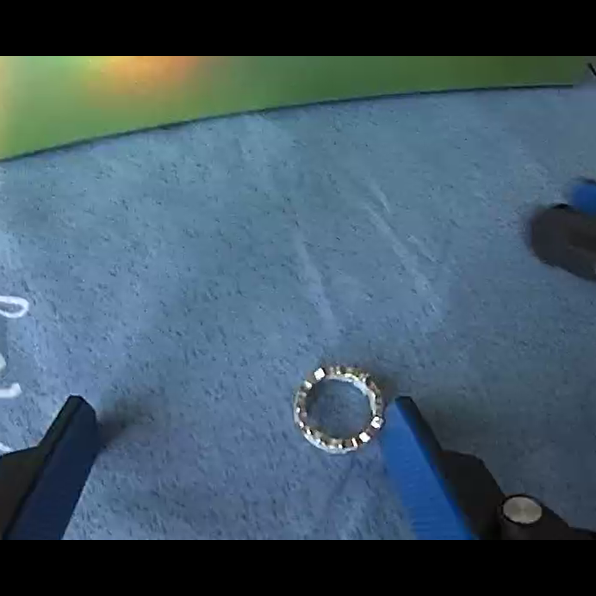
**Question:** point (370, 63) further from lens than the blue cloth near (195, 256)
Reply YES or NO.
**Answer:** YES

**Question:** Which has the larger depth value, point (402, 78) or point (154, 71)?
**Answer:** Point (402, 78) sits farther back.

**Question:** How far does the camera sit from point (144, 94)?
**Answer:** Point (144, 94) sits about 6.3 inches away.

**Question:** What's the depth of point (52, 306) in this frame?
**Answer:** Point (52, 306) sits about 5.4 inches away.

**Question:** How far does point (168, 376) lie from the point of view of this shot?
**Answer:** 5.2 inches, roughly.

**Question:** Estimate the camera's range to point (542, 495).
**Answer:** Roughly 4.8 inches.

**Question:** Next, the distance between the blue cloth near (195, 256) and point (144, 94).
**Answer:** About 2.3 inches.

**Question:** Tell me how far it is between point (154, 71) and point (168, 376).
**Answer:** Straight line: 3.8 inches.

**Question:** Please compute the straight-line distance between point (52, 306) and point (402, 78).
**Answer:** It's about 5.9 inches.

